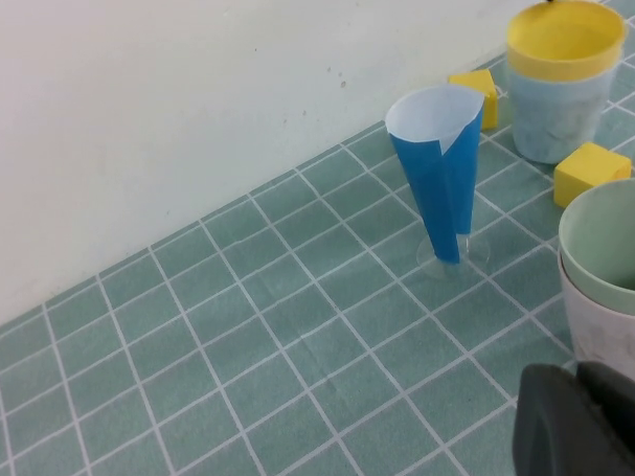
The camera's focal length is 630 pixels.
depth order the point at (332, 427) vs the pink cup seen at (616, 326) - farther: the point at (332, 427)
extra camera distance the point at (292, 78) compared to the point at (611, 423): 445 mm
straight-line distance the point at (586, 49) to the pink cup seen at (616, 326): 239 mm
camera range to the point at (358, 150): 581 mm
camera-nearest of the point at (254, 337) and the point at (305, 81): the point at (254, 337)
